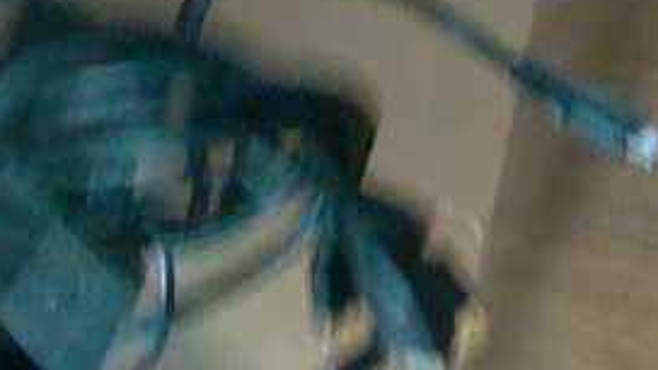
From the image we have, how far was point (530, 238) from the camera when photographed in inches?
32.52

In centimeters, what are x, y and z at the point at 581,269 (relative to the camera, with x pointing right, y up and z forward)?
(22.8, -7.6, 68.6)

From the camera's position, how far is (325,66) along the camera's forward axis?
0.95 meters

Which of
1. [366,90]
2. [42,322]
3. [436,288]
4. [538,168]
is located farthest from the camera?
[366,90]

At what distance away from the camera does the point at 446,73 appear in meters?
0.96

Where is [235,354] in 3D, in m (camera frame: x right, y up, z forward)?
(-0.109, -0.202, 0.937)

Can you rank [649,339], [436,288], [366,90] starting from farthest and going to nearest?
1. [366,90]
2. [649,339]
3. [436,288]

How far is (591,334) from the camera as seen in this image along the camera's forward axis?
0.64m

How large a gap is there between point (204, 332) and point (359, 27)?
1.330 feet

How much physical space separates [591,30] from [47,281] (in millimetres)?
682

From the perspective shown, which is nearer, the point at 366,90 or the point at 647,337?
the point at 647,337

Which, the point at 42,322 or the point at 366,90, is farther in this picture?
the point at 366,90

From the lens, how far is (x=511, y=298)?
848mm

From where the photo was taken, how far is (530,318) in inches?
30.70

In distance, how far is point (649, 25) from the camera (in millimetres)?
661

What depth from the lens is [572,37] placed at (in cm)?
83.0

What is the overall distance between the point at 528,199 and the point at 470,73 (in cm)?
19.2

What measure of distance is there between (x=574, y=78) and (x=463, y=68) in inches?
7.39

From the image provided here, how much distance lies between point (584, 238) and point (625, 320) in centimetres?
11.9

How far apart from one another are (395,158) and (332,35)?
0.534 feet

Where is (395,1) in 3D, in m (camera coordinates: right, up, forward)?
(0.082, 0.218, 0.963)

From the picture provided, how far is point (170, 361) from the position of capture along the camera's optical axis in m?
0.93

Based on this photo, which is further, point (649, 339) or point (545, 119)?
point (545, 119)
